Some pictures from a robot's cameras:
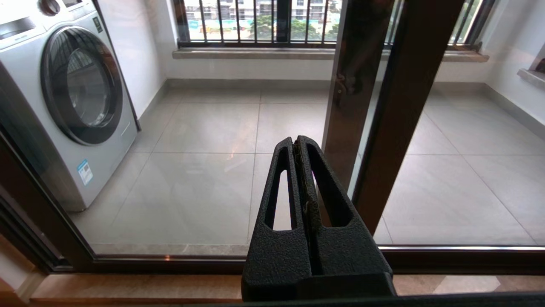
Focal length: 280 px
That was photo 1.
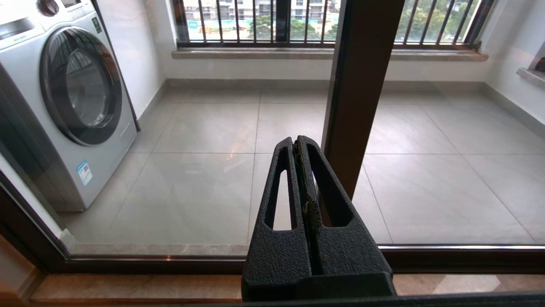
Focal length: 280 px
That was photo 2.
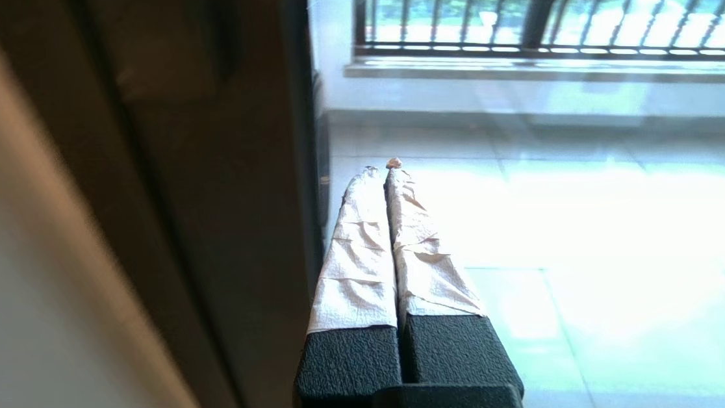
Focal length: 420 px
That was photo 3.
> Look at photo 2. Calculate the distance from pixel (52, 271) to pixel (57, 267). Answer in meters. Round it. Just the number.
0.03
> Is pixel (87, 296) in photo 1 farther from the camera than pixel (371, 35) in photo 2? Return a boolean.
True
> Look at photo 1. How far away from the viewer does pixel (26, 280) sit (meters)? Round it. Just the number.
0.94
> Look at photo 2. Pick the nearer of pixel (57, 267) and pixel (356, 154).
pixel (356, 154)
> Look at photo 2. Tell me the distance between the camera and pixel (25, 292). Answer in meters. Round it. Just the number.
0.94
